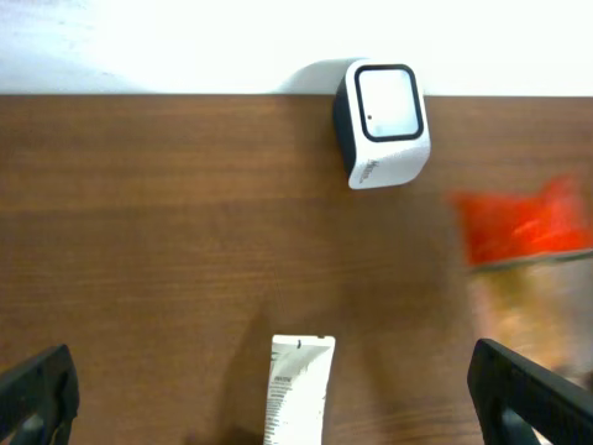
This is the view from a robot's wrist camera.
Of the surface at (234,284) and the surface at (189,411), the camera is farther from the surface at (234,284).
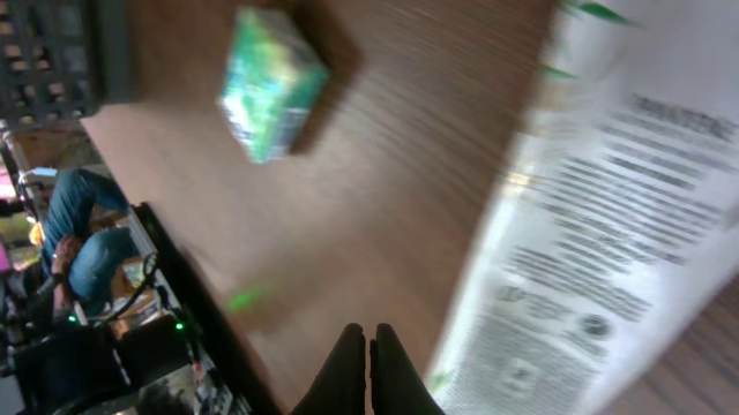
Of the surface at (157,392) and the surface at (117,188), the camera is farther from the surface at (117,188).
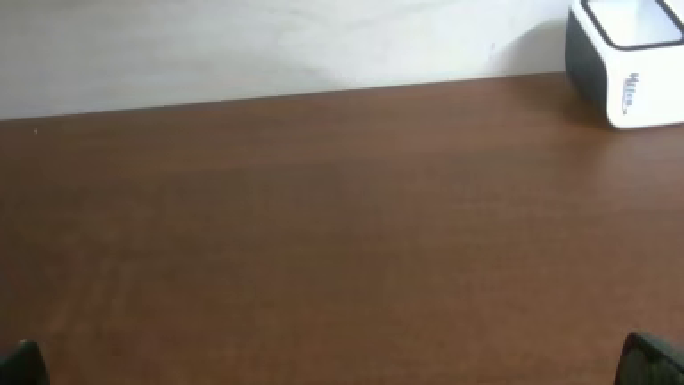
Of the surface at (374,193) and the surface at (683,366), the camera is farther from the surface at (374,193).
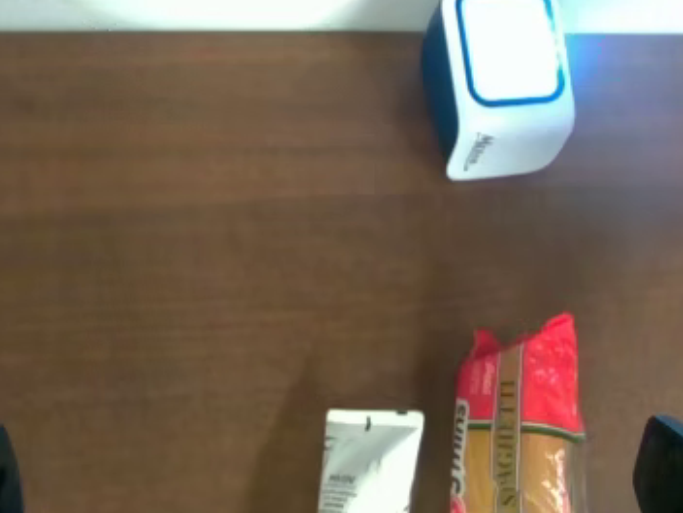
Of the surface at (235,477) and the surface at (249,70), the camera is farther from the surface at (249,70).
